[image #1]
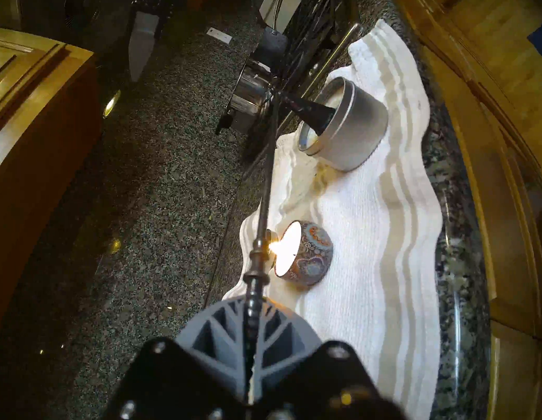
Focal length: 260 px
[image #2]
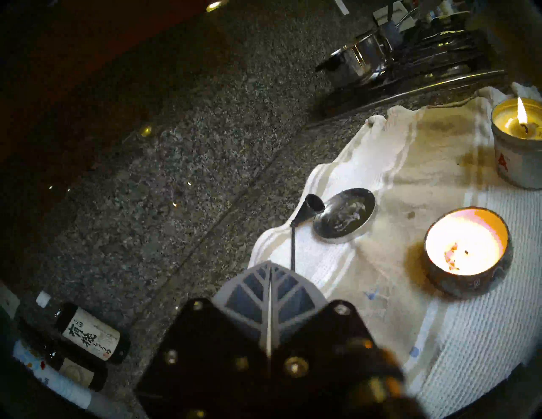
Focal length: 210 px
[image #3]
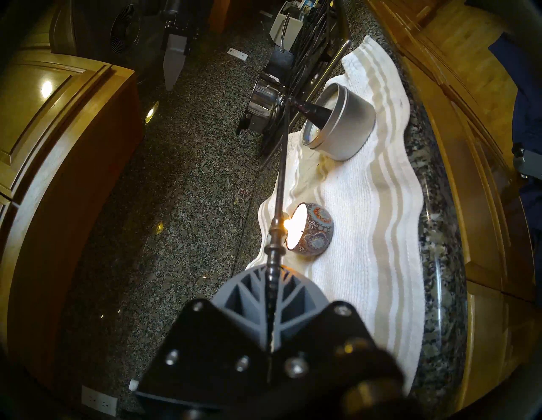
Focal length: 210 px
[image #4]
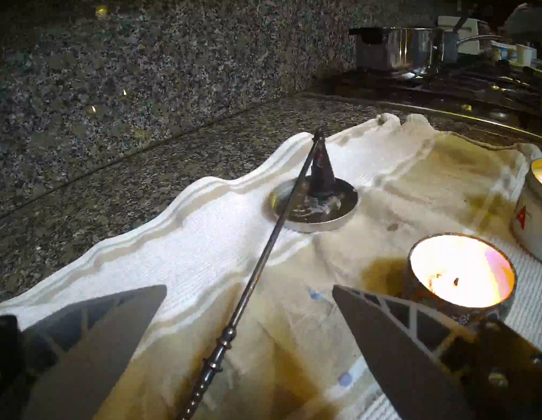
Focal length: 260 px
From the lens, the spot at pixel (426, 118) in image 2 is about 277 millimeters away.
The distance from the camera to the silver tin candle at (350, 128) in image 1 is 225 millimeters.
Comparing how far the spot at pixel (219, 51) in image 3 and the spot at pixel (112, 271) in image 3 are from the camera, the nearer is the spot at pixel (112, 271) in image 3.
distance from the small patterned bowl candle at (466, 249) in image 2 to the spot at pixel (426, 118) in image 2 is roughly 258 millimeters
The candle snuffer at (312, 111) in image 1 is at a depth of 235 millimeters.
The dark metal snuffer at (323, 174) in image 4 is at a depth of 242 millimeters.
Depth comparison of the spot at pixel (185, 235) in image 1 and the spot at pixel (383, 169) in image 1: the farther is the spot at pixel (185, 235) in image 1.
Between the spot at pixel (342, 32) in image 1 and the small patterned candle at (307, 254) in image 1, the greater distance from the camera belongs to the spot at pixel (342, 32) in image 1.
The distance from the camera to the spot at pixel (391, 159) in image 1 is 203 millimeters.
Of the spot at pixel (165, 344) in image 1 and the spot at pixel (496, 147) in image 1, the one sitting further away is the spot at pixel (496, 147) in image 1.
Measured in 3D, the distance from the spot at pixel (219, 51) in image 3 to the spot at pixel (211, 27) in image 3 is 240 millimeters.
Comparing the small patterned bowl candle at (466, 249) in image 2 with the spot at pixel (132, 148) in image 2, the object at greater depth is the spot at pixel (132, 148) in image 2.
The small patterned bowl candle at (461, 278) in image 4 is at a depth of 130 millimeters.
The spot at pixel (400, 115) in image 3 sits 182 millimeters from the camera.
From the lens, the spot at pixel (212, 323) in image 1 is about 91 millimeters away.
